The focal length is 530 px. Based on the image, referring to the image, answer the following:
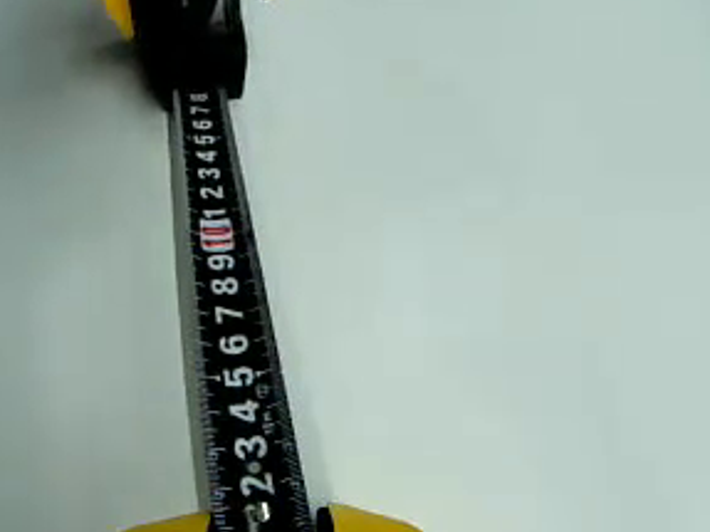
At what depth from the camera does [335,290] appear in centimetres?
16.8

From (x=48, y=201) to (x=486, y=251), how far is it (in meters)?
0.168

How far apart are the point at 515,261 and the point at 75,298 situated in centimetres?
15.3

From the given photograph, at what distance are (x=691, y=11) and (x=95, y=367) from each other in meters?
0.475

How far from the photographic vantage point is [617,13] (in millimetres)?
301

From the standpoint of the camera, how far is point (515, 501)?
13.4 centimetres

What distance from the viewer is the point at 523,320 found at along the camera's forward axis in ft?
0.546

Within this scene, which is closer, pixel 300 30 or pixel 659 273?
pixel 659 273

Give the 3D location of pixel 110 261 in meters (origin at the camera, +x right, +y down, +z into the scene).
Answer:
(-0.085, -0.001, 0.168)

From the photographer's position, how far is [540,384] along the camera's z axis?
0.155m

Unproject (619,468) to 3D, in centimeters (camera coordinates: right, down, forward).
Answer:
(8.4, 6.2, 14.0)

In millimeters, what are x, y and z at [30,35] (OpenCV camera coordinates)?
(-195, -144, 255)

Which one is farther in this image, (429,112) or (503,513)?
(429,112)

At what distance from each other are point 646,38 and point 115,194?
331 mm

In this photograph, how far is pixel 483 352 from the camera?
0.159m

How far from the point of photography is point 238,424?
12.7 cm

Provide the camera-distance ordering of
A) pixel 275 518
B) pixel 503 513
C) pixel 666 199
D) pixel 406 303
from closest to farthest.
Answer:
1. pixel 275 518
2. pixel 503 513
3. pixel 406 303
4. pixel 666 199

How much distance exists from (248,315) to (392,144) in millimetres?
97

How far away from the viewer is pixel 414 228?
0.184 metres

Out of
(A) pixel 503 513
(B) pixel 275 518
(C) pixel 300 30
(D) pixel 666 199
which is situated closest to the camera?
(B) pixel 275 518

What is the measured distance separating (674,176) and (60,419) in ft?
0.874

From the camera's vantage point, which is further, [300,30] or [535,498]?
[300,30]

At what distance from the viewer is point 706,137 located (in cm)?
23.4
